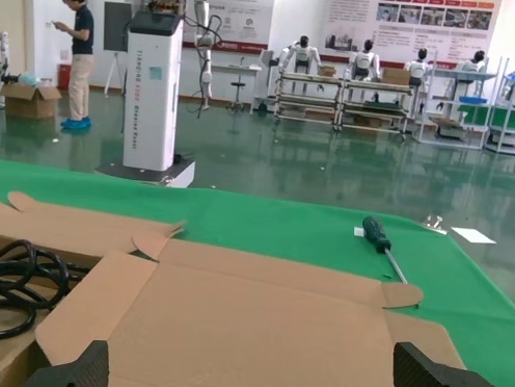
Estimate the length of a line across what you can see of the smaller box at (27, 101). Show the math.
Actual size ≈ 61.8 cm
Edges: (6, 99), (56, 104)
Size in the image = √((56 - 6)² + (104 - 99)²) = 50 px
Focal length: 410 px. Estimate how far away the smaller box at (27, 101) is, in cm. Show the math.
Distance = focal length · actual size / size in the image = 410 · 61.8 / 50 = 506.8 cm
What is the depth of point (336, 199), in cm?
332.2
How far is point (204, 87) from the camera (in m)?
2.903
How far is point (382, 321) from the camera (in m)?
0.378
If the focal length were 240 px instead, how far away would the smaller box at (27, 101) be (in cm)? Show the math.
Distance = focal length · actual size / size in the image = 240 · 61.8 / 50 = 296.6 cm
